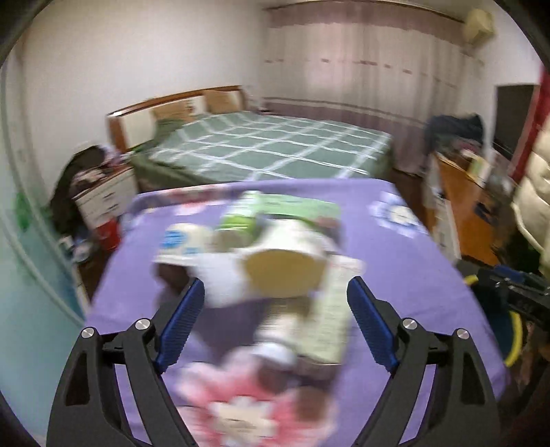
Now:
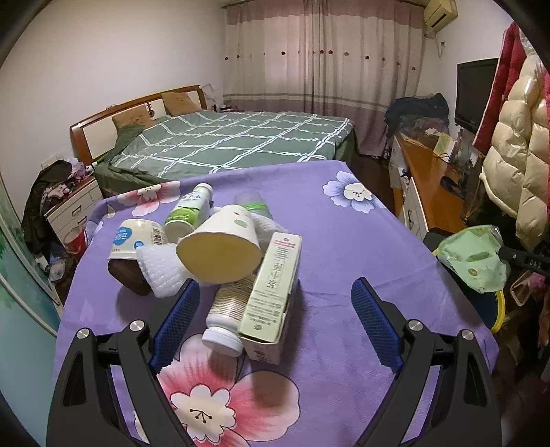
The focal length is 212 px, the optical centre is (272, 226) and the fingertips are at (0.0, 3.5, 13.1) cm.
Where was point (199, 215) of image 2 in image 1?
[254, 225]
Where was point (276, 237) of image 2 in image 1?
[337, 260]
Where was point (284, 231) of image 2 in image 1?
[342, 253]
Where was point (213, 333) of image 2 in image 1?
[268, 349]
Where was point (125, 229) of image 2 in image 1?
[177, 233]
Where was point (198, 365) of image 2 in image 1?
[242, 376]
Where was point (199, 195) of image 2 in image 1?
[253, 203]
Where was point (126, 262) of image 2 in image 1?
[175, 267]
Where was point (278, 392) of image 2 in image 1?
[320, 407]
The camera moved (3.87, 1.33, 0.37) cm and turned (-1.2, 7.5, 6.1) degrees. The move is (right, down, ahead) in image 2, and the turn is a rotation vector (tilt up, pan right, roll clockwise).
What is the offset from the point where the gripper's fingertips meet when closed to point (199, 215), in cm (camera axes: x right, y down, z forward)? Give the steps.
Same point in image 1: (254, 225)
Lens distortion: too large to triangulate
Depth by eye ≈ 30.6 cm
Right of the camera ≈ -11.0 cm
Down from the camera ≈ -1.6 cm
From the fingertips = (right, down, depth) - fingertips = (-11.0, -1.6, 30.6) - (0.0, 3.5, 13.1) = (-11.0, -5.1, 17.5) cm
Between the fingers? no
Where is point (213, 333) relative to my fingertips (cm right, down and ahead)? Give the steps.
Same point in image 1: (268, 349)
Lens distortion: too large to triangulate
Depth by eye ≈ 16.6 cm
Right of the camera ≈ -5.2 cm
Down from the camera ≈ 9.5 cm
From the fingertips = (right, down, depth) - fingertips = (-5.2, 9.5, 16.6) - (0.0, 3.5, 13.1) = (-5.2, 6.0, 3.5) cm
Between the fingers? no
